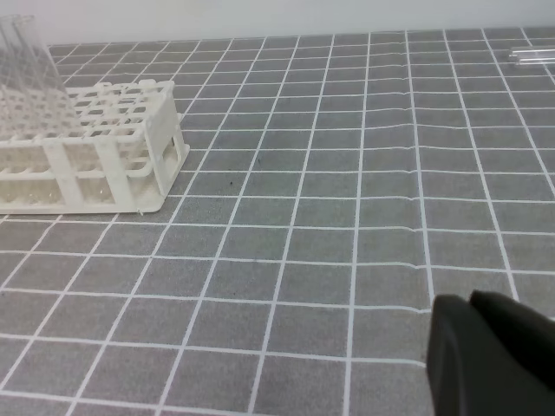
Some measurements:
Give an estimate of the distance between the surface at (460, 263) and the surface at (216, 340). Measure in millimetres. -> Approximately 159 mm.
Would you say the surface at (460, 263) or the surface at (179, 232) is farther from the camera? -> Farther: the surface at (179, 232)
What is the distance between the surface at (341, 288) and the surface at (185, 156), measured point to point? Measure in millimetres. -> About 211 mm.
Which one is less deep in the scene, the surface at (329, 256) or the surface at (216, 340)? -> The surface at (216, 340).
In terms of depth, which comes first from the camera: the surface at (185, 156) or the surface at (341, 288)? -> The surface at (341, 288) is the nearer one.
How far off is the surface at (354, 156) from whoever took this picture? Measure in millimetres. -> Roughly 446 mm.
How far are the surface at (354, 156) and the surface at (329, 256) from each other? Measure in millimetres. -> I'd say 130 mm.
